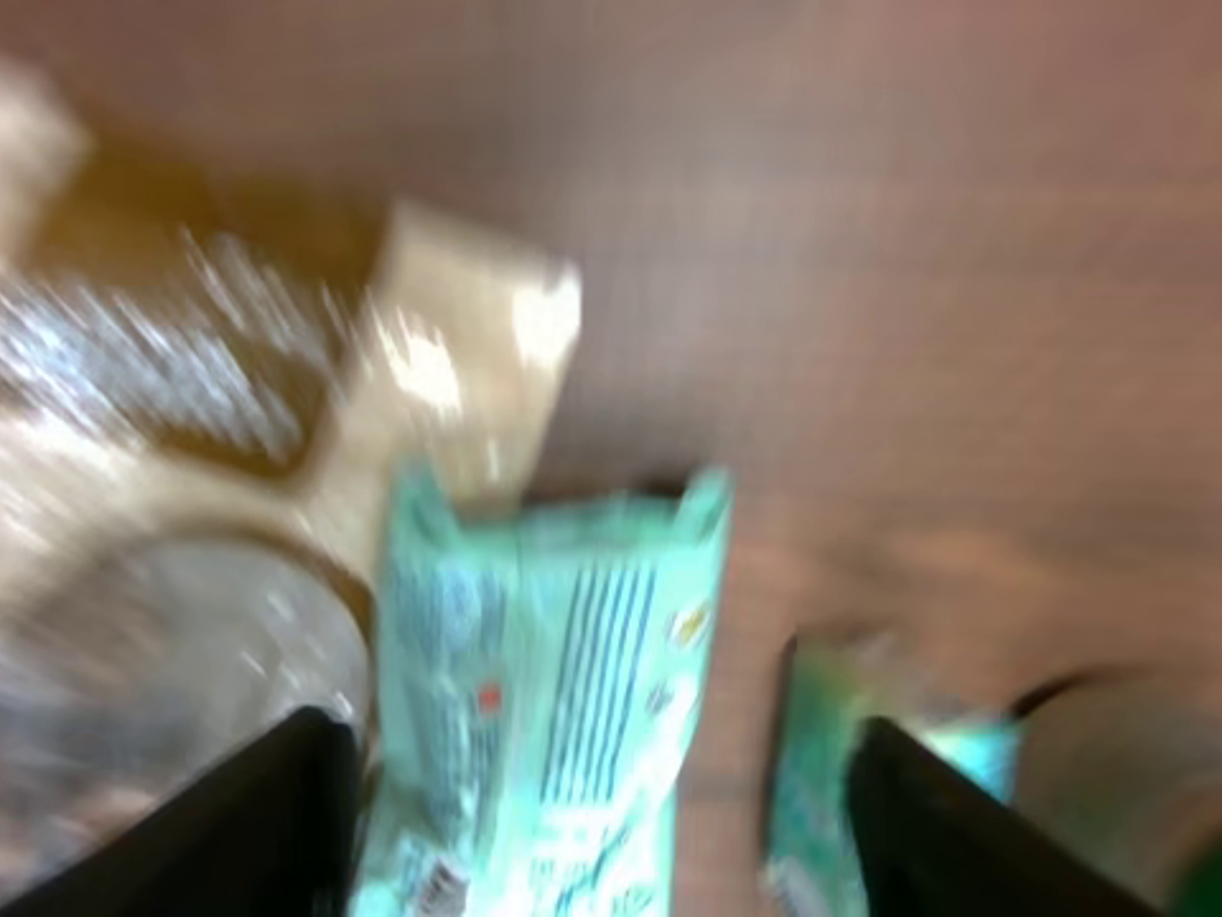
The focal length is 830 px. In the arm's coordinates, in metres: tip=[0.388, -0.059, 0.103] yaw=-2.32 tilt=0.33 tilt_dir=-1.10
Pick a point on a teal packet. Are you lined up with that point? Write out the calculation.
Teal packet: pixel (546, 607)
Going straight down, the gripper lands at: (547, 571)
Gap right in the image ≈ 0.000 m
Gap up in the image ≈ -0.008 m
Image right, in the arm's axes = (cos(yaw), sin(yaw)) = (cos(-2.32), sin(-2.32)) = (-0.681, -0.732)
Image up, in the arm's axes = (-sin(yaw), cos(yaw)) = (0.732, -0.681)
Move = gap right × image right + gap up × image up = 0.000 × (-0.681, -0.732) + (-0.008) × (0.732, -0.681) = (-0.006, 0.005) m
New position = tip + move = (0.388, -0.059) + (-0.006, 0.005) = (0.382, -0.054) m
Length of the move = √((-0.006)² + 0.005²) = 0.008 m
Lined up (within 0.02 m)? 0.008 < 0.02, so yes
